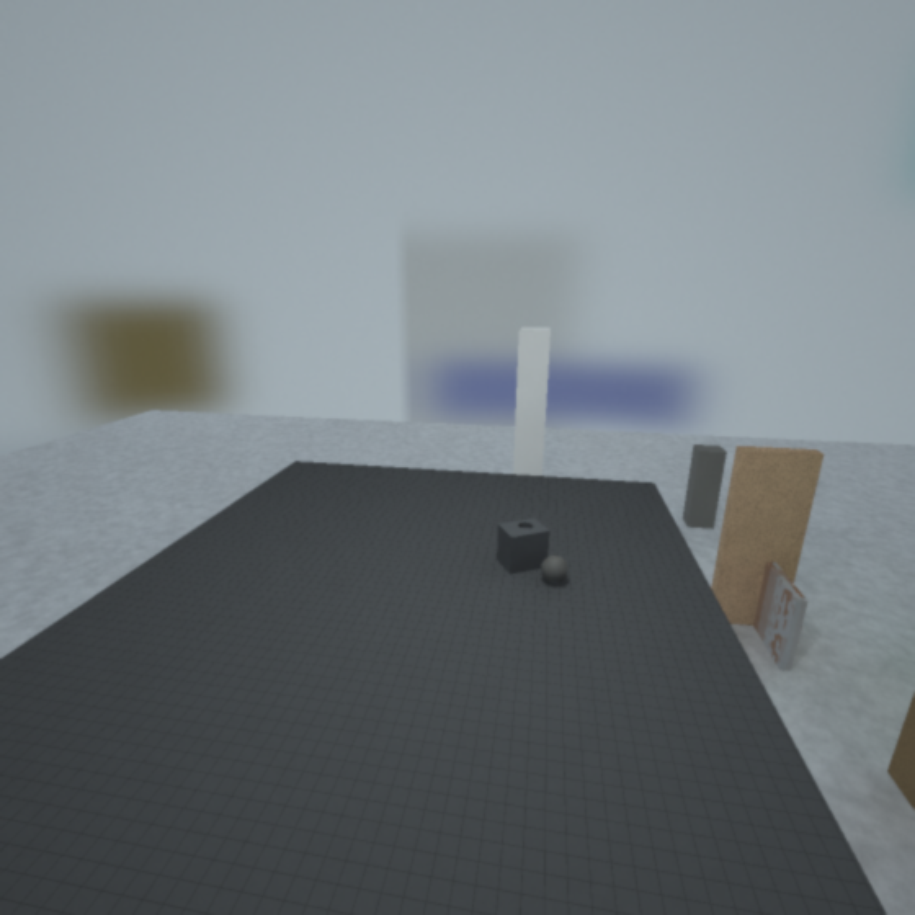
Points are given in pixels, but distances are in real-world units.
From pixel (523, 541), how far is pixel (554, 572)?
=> 66 millimeters.
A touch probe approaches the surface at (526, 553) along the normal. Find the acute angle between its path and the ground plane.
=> 0°.
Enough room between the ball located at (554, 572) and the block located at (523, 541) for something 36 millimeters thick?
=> No.
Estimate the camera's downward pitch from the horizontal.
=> 18°.
